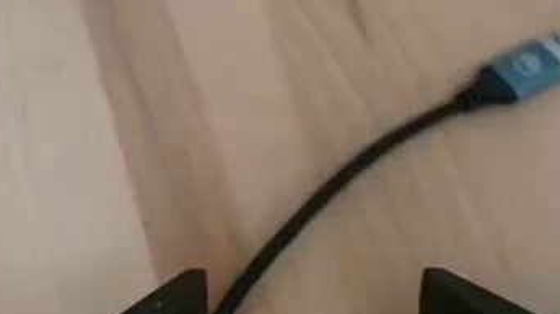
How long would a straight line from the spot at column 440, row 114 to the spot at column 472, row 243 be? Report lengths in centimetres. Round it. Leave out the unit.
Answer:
4
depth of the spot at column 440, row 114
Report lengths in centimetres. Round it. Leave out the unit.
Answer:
15
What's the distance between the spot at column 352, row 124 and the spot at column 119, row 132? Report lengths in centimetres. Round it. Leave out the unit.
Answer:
6
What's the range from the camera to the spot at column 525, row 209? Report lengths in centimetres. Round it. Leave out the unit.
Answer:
15
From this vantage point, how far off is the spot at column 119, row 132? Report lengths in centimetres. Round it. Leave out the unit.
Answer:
14
